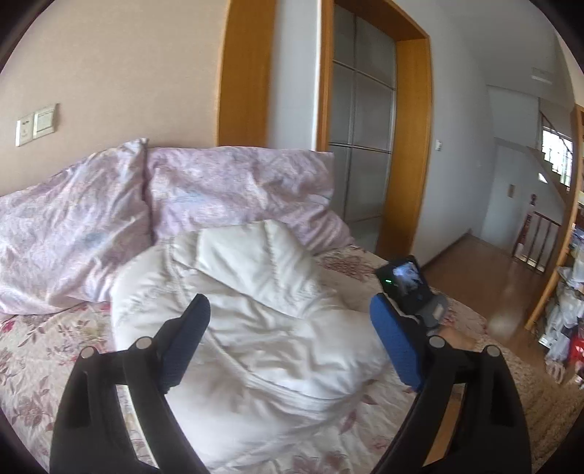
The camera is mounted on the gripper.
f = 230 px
**Does pixel (239, 61) lie farther from the camera than pixel (301, 48)? (yes/no)**
no

**Does pixel (430, 80) lie farther from the camera than pixel (265, 237)? (yes/no)**
yes

**Does pixel (413, 197) lie farther from the camera than pixel (451, 262)? (yes/no)**
no

**please estimate depth for pixel (420, 276)**
31.4 cm

